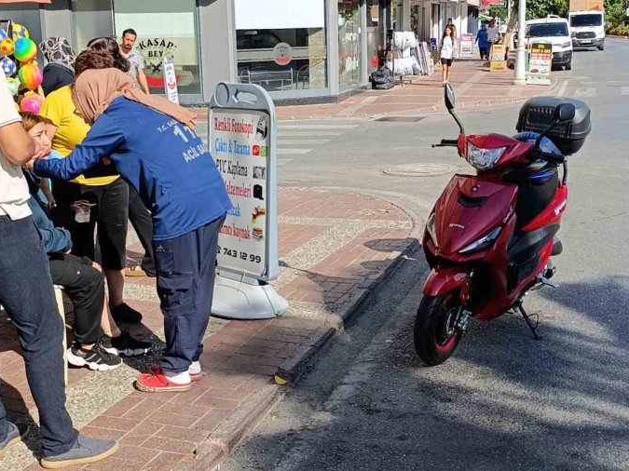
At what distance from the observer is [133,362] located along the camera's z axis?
5.01 metres

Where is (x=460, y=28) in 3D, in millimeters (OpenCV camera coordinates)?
(9283, -13167, 53665)

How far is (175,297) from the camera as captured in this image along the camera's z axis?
4471 millimetres

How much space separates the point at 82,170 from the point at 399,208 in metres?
5.48

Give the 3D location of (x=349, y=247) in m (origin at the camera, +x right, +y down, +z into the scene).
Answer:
(0.32, 0.11, 7.65)

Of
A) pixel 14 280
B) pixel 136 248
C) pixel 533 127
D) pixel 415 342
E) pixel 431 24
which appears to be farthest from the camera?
pixel 431 24

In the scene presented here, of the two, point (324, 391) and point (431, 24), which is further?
point (431, 24)

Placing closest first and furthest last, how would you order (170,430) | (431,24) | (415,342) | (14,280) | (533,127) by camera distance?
(14,280)
(170,430)
(415,342)
(533,127)
(431,24)

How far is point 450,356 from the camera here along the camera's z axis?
202 inches

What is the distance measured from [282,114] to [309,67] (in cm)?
200

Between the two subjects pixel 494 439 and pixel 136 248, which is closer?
pixel 494 439

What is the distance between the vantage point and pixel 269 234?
5.65m

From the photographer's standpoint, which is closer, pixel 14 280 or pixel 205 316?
pixel 14 280

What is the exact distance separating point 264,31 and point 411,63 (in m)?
8.38

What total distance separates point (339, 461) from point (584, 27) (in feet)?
154

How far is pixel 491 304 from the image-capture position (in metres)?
5.24

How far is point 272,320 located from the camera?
5.73 metres

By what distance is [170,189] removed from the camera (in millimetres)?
4287

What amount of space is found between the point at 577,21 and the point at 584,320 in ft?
150

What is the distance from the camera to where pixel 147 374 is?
4.68 metres

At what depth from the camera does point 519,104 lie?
20.3m

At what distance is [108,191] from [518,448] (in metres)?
2.87

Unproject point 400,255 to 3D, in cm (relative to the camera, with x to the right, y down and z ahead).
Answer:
(74, 17, 732)
